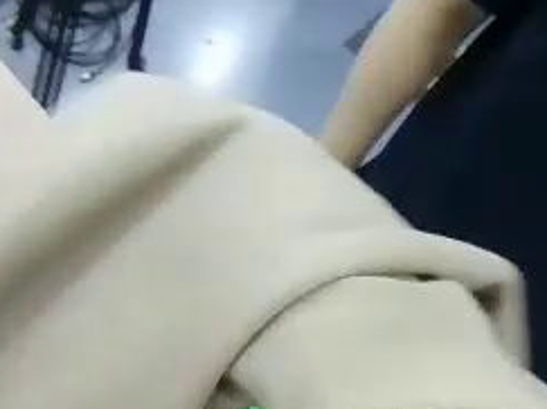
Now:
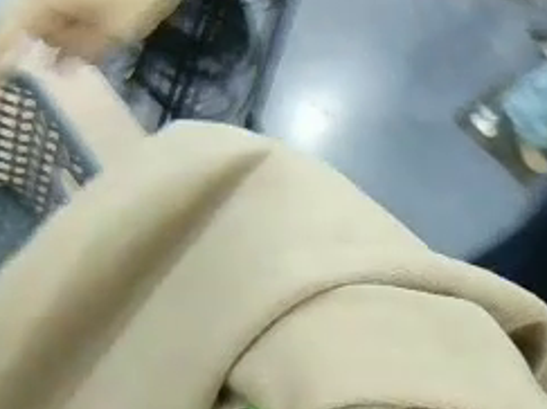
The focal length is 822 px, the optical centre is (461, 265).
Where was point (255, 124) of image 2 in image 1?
[139, 60]
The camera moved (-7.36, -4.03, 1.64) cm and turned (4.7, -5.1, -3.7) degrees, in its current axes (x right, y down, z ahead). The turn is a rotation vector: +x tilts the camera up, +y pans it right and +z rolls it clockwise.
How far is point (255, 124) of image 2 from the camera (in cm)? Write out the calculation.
Same point in image 1: (139, 60)
Lens distortion: too large to triangulate
Depth: about 179.1 cm
